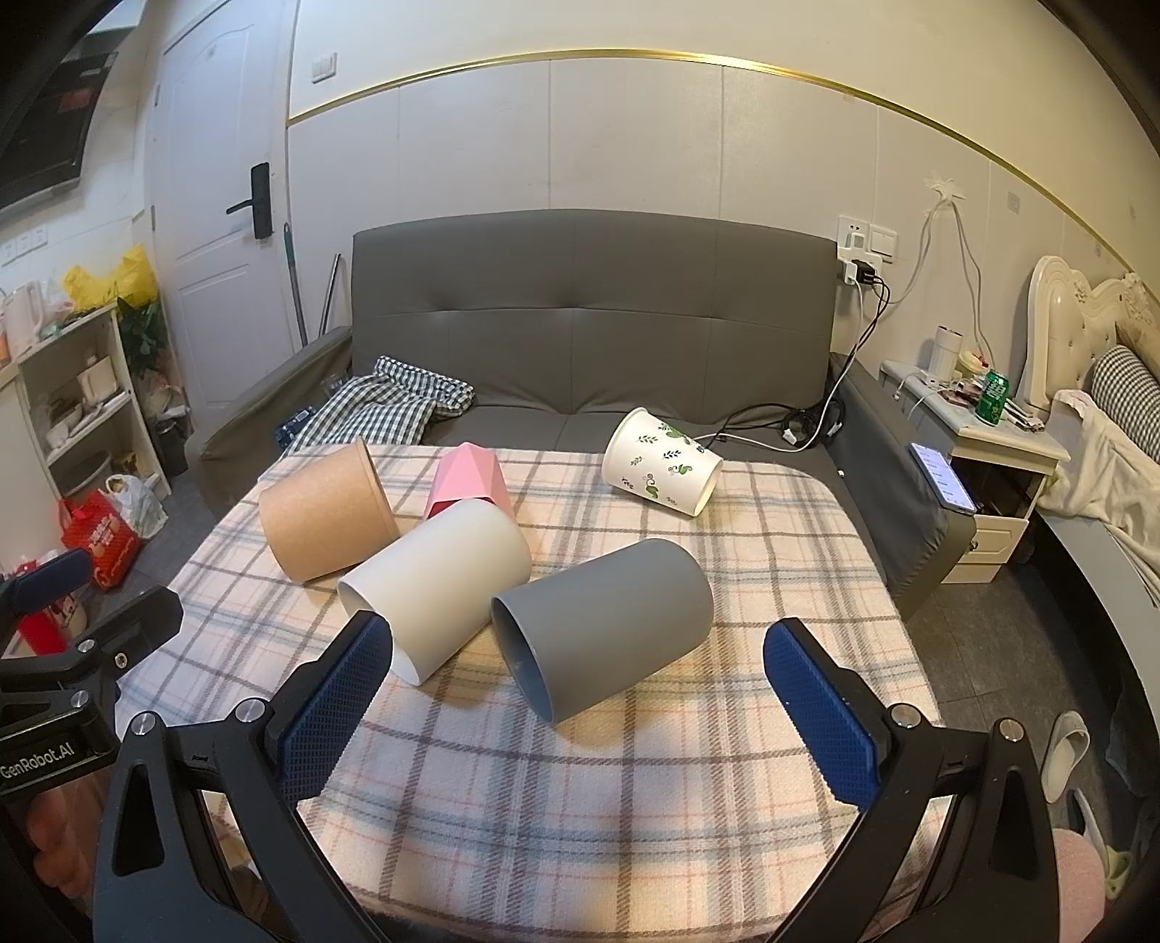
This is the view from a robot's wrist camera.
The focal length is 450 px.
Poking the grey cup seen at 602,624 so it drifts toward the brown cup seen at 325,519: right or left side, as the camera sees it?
Right
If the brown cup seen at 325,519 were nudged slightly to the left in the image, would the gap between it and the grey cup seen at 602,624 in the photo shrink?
No
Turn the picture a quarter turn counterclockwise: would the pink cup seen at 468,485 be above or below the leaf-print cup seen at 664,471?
Below
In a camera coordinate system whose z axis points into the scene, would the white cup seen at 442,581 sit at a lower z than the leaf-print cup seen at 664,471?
Yes
